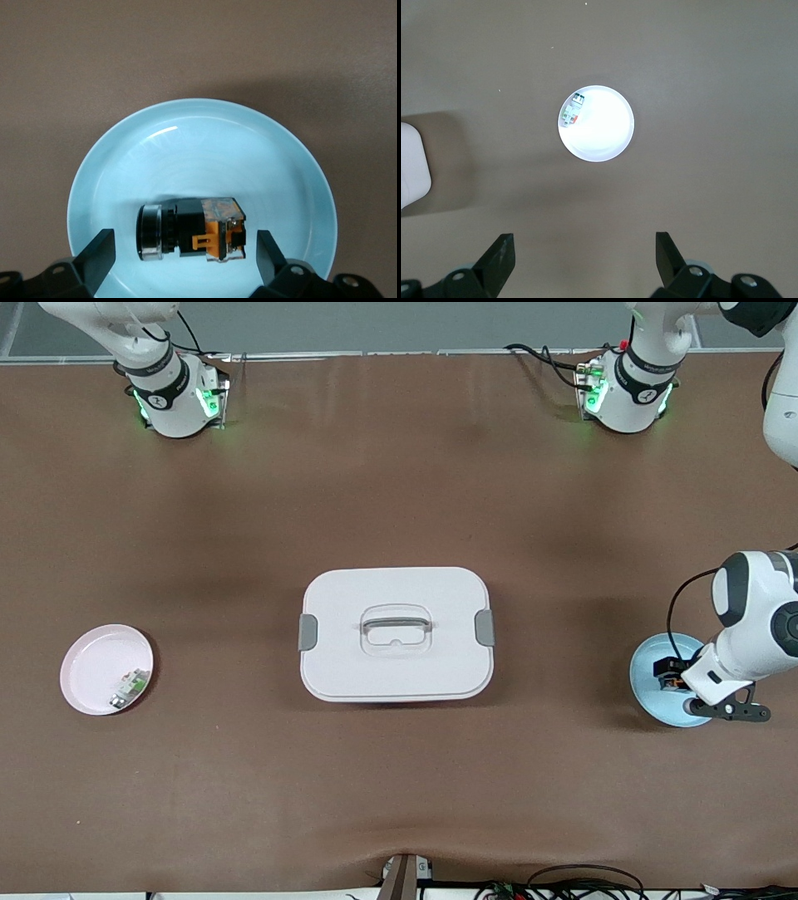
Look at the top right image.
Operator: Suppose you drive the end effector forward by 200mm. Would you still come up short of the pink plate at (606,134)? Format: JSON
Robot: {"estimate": true}
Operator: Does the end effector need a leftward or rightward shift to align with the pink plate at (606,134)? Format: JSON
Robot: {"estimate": "right"}
